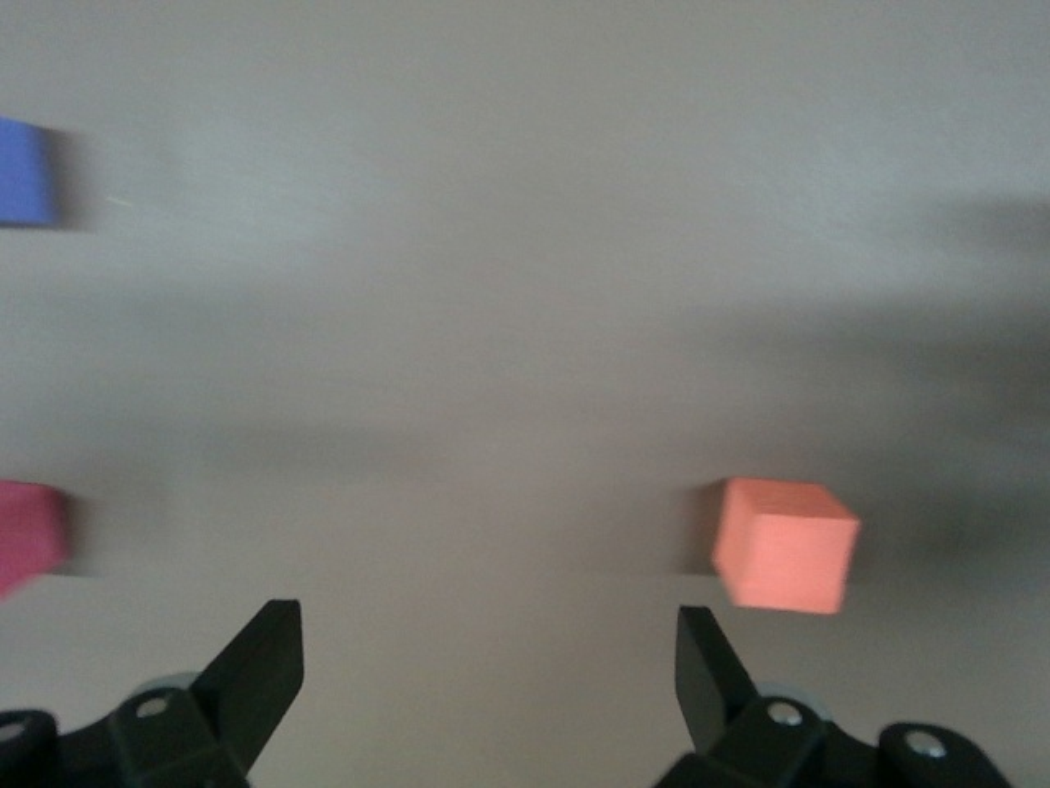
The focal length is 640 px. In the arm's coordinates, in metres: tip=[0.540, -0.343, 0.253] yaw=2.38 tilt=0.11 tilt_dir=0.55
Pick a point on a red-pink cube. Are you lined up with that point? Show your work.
Red-pink cube: at (30, 508)
Where the gripper would land: (525, 420)
Error right in the image ≈ -0.337 m
Error up in the image ≈ -0.053 m
Image right, in the arm's axes = (cos(yaw), sin(yaw)) = (cos(2.38), sin(2.38)) = (-0.724, 0.690)
Image up, in the arm's axes = (-sin(yaw), cos(yaw)) = (-0.690, -0.724)
Move = error right × image right + error up × image up = -0.337 × (-0.724, 0.690) + (-0.053) × (-0.690, -0.724) = (0.281, -0.194) m
New position = tip + move = (0.540, -0.343) + (0.281, -0.194) = (0.821, -0.537) m
Distance to move = √(0.281² + (-0.194)²) = 0.341 m
Lined up (within 0.02 m)? 0.341 ≥ 0.02, so no
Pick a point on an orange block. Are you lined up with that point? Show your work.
Orange block: at (785, 540)
Where the gripper would land: (525, 420)
Error right in the image ≈ 0.152 m
Error up in the image ≈ -0.062 m
Image right, in the arm's axes = (cos(yaw), sin(yaw)) = (cos(2.38), sin(2.38)) = (-0.724, 0.690)
Image up, in the arm's axes = (-sin(yaw), cos(yaw)) = (-0.690, -0.724)
Move = error right × image right + error up × image up = 0.152 × (-0.724, 0.690) + (-0.062) × (-0.690, -0.724) = (-0.067, 0.150) m
New position = tip + move = (0.540, -0.343) + (-0.067, 0.150) = (0.473, -0.193) m
Distance to move = √((-0.067)² + 0.150²) = 0.164 m
Lined up (within 0.02 m)? 0.164 ≥ 0.02, so no
